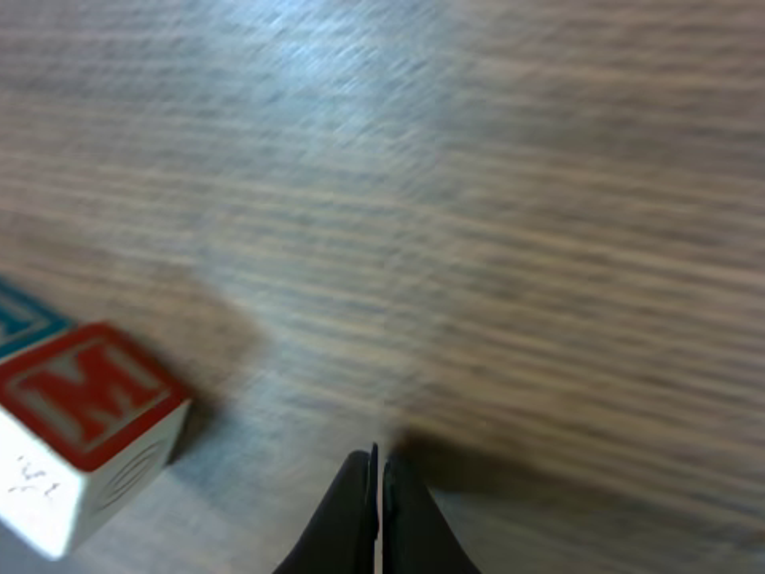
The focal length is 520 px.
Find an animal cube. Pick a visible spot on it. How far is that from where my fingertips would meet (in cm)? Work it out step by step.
Where the fingertips would meet: pixel (378, 475), depth: about 9.5 cm
Animal cube: pixel (77, 407), depth: about 10.1 cm
Ahead = object depth - fingertip depth = 10.1 - 9.5 = 0.6 cm
Right of the fingertips: about -5.9 cm
Down from the fingertips: about -1.1 cm
Distance = sqrt(ahead^2 + right^2 + down^2) = sqrt(0.6^2 + (-5.9)^2 + (-1.1)^2) = 6.0 cm
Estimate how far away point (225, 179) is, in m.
0.094
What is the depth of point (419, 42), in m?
0.073
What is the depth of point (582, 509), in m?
0.088
